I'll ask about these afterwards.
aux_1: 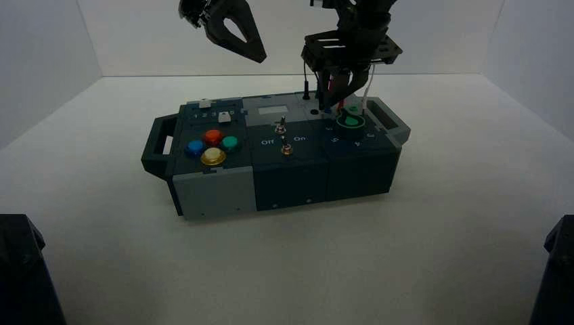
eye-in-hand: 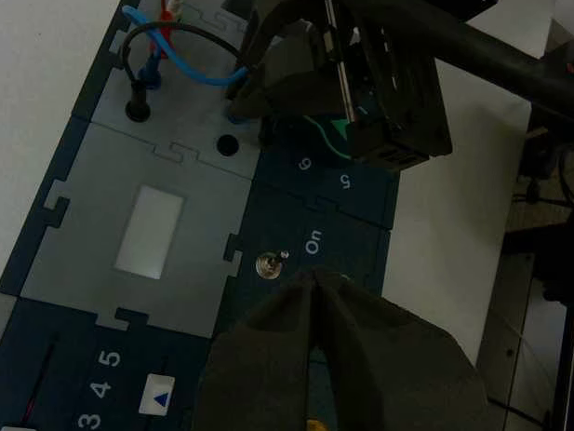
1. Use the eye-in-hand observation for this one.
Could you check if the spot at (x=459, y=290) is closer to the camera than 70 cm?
yes
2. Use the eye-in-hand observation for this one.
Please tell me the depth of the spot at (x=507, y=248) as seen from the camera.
approx. 62.3 cm
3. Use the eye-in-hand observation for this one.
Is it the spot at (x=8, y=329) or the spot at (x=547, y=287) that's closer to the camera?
the spot at (x=8, y=329)
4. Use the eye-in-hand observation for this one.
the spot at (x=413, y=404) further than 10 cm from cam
no
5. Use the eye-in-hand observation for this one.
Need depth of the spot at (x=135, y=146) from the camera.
approx. 23.0 cm
